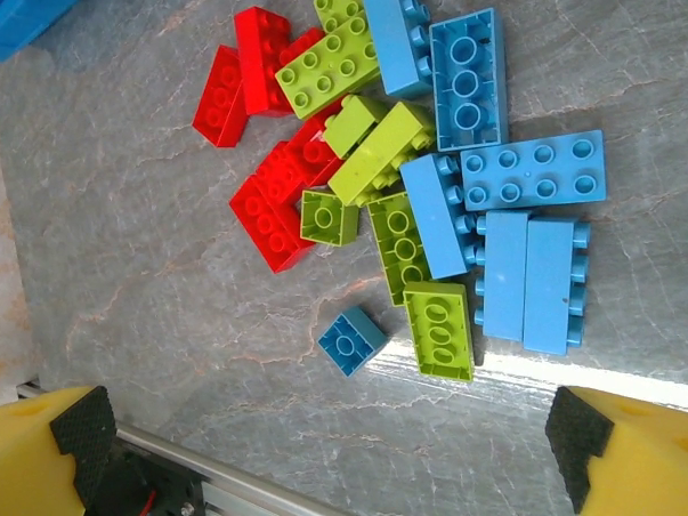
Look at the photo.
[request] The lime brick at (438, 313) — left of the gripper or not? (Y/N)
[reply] N
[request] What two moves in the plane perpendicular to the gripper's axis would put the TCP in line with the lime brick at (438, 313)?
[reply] 6.1 cm to the right and 7.3 cm down
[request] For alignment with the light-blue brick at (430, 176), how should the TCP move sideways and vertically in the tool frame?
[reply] 5.2 cm to the right and 0.1 cm up
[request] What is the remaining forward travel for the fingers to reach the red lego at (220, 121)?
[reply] Roughly 25.6 cm
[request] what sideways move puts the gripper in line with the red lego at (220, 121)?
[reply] 7.7 cm to the left
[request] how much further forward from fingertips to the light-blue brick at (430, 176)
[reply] Roughly 15.1 cm
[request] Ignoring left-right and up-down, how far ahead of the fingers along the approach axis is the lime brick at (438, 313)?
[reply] Roughly 13.6 cm
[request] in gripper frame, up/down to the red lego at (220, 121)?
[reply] 0.8 cm up
